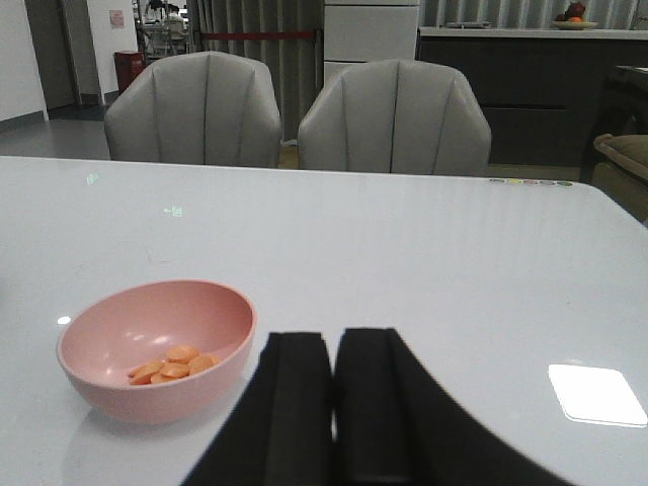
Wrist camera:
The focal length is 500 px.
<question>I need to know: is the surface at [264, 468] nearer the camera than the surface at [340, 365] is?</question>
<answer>yep</answer>
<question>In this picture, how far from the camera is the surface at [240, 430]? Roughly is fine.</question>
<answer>about 8cm</answer>
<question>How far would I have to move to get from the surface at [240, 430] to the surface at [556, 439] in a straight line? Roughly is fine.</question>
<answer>about 34cm</answer>
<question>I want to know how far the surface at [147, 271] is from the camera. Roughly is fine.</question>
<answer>about 56cm</answer>
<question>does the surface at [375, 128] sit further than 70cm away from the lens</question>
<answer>yep</answer>
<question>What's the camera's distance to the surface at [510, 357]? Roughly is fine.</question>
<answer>about 43cm</answer>
